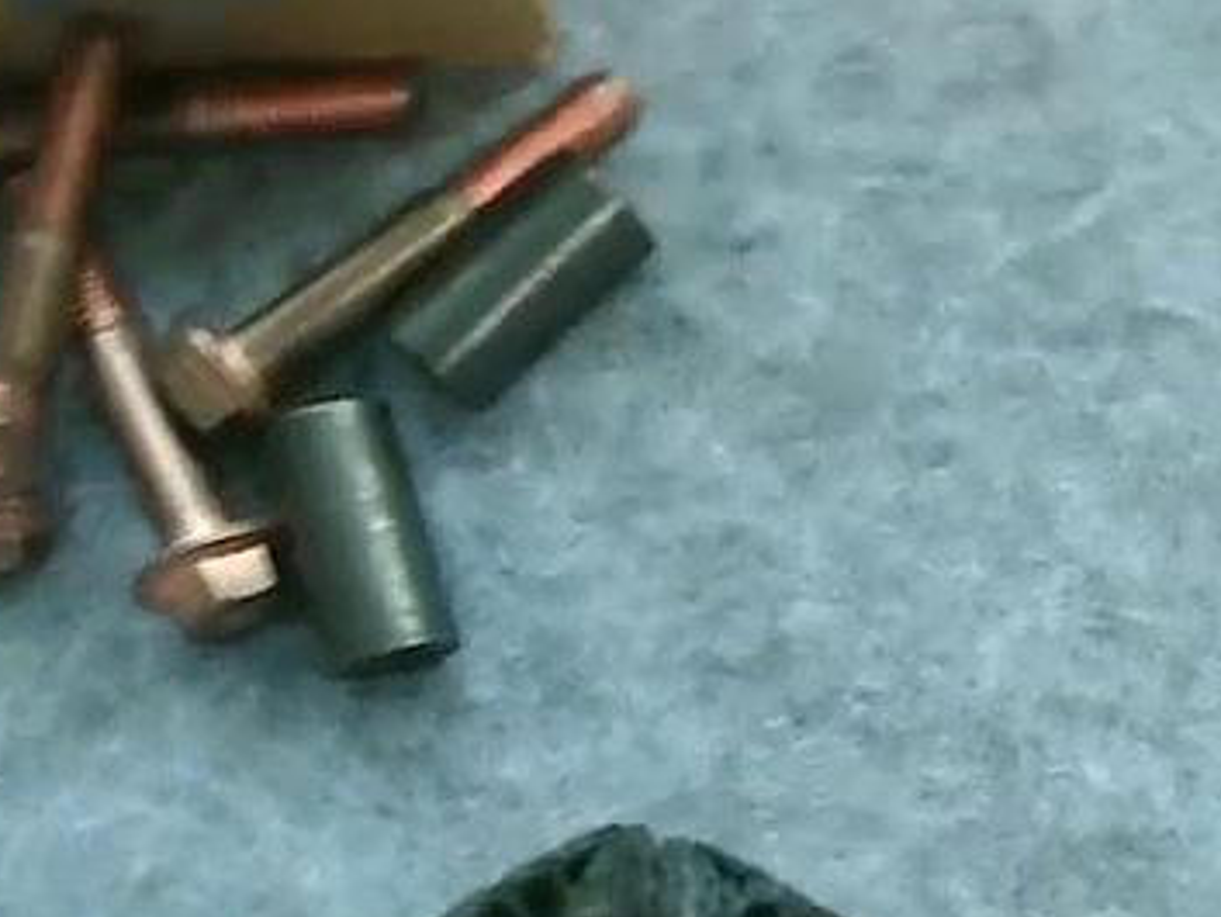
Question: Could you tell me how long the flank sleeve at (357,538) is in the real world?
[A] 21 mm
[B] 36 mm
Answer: [B]

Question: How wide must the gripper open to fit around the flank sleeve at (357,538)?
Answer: 18 mm.

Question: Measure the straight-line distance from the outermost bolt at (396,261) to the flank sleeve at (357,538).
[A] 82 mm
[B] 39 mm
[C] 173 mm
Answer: [B]

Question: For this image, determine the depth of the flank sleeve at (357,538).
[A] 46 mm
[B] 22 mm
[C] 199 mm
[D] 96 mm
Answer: [C]

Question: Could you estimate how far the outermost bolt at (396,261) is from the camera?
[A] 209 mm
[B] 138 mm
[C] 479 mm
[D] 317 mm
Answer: [A]

